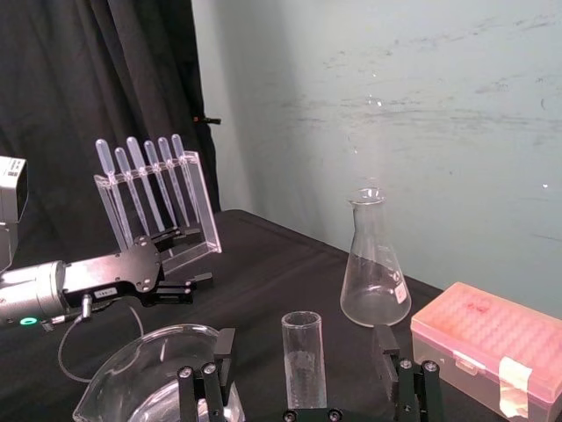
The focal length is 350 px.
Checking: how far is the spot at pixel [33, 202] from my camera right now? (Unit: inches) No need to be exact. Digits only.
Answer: 42
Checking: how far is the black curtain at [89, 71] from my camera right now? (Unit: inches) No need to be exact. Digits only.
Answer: 38
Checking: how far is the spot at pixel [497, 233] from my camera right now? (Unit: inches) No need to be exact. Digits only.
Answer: 25
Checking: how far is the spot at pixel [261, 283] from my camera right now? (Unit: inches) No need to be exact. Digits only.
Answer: 21
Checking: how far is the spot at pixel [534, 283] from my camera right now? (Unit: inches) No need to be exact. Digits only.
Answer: 24
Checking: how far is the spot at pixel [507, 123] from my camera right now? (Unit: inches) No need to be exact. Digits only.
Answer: 22
